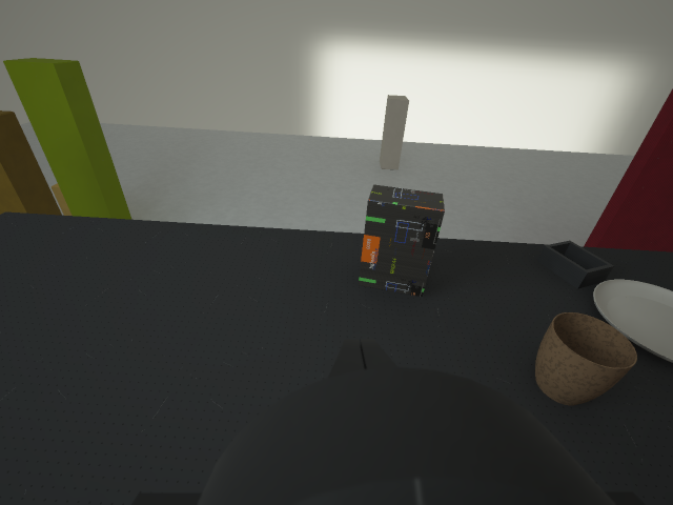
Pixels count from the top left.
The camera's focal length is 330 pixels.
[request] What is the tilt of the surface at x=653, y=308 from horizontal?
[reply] 0°
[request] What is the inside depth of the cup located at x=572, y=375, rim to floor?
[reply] 7 centimetres
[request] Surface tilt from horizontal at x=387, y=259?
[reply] 90°
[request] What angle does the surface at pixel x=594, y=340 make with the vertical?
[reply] 3°
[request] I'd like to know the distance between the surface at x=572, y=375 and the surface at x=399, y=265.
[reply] 22 centimetres
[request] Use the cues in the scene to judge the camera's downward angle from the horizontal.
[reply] 34°
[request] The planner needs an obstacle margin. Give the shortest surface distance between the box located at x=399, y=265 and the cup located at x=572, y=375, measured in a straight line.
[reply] 15 centimetres
